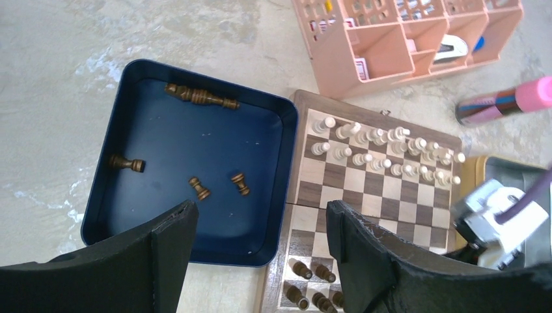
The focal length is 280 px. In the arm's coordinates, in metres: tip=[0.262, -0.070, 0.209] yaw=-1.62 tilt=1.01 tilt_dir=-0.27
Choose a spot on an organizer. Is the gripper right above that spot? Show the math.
Organizer: pixel (351, 29)
Where the gripper would land: (219, 202)
Gap right in the image ≈ 0.128 m
Gap up in the image ≈ 0.192 m
Image right, in the arm's axes = (cos(yaw), sin(yaw)) = (cos(-1.62), sin(-1.62)) = (-0.049, -0.999)
Image up, in the arm's axes = (-sin(yaw), cos(yaw)) = (0.999, -0.049)
Move = gap right · image right + gap up · image up = 0.128 · (-0.049, -0.999) + 0.192 · (0.999, -0.049) = (0.186, -0.137) m
Goal = tip + move = (0.262, -0.070) + (0.186, -0.137) = (0.448, -0.207) m
Distance to move = √(0.186² + (-0.137)²) = 0.231 m
Lined up (within 0.02 m)? 0.231 ≥ 0.02, so no
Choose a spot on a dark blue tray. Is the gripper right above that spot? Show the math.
Dark blue tray: pixel (209, 143)
Where the gripper would land: (219, 202)
Gap right in the image ≈ -0.013 m
Gap up in the image ≈ 0.069 m
Image right, in the arm's axes = (cos(yaw), sin(yaw)) = (cos(-1.62), sin(-1.62)) = (-0.049, -0.999)
Image up, in the arm's axes = (-sin(yaw), cos(yaw)) = (0.999, -0.049)
Move = gap right · image right + gap up · image up = -0.013 · (-0.049, -0.999) + 0.069 · (0.999, -0.049) = (0.070, 0.010) m
Goal = tip + move = (0.262, -0.070) + (0.070, 0.010) = (0.332, -0.060) m
Distance to move = √(0.070² + 0.010²) = 0.071 m
Lined up (within 0.02 m)? 0.071 ≥ 0.02, so no
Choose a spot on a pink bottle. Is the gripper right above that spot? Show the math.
Pink bottle: pixel (526, 99)
Where the gripper would land: (219, 202)
Gap right in the image ≈ 0.392 m
Gap up in the image ≈ 0.138 m
Image right, in the arm's axes = (cos(yaw), sin(yaw)) = (cos(-1.62), sin(-1.62)) = (-0.049, -0.999)
Image up, in the arm's axes = (-sin(yaw), cos(yaw)) = (0.999, -0.049)
Move = gap right · image right + gap up · image up = 0.392 · (-0.049, -0.999) + 0.138 · (0.999, -0.049) = (0.119, -0.398) m
Goal = tip + move = (0.262, -0.070) + (0.119, -0.398) = (0.381, -0.468) m
Distance to move = √(0.119² + (-0.398)²) = 0.415 m
Lined up (within 0.02 m)? 0.415 ≥ 0.02, so no
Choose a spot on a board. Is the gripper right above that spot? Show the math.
Board: pixel (403, 202)
Where the gripper would land: (219, 202)
Gap right in the image ≈ 0.250 m
Gap up in the image ≈ -0.001 m
Image right, in the arm's axes = (cos(yaw), sin(yaw)) = (cos(-1.62), sin(-1.62)) = (-0.049, -0.999)
Image up, in the arm's axes = (-sin(yaw), cos(yaw)) = (0.999, -0.049)
Move = gap right · image right + gap up · image up = 0.250 · (-0.049, -0.999) + (-0.001) · (0.999, -0.049) = (-0.013, -0.250) m
Goal = tip + move = (0.262, -0.070) + (-0.013, -0.250) = (0.249, -0.320) m
Distance to move = √((-0.013)² + (-0.250)²) = 0.250 m
Lined up (within 0.02 m)? 0.250 ≥ 0.02, so no
